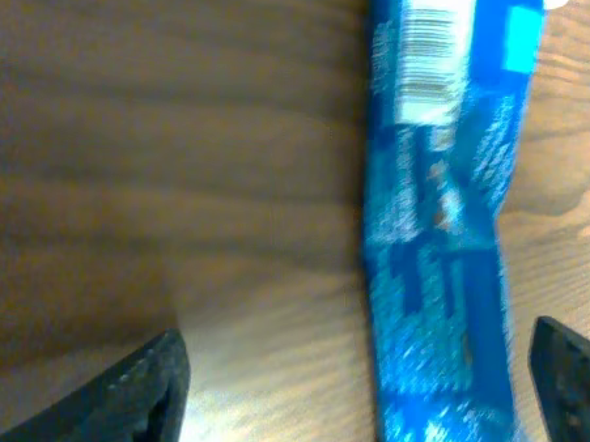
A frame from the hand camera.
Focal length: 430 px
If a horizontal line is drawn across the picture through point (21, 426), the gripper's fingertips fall above it.
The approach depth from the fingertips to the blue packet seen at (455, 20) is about 2.6 inches.
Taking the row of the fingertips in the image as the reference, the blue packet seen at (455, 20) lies above it.
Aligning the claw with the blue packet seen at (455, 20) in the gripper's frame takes 1.2 inches right and 2.7 inches up.
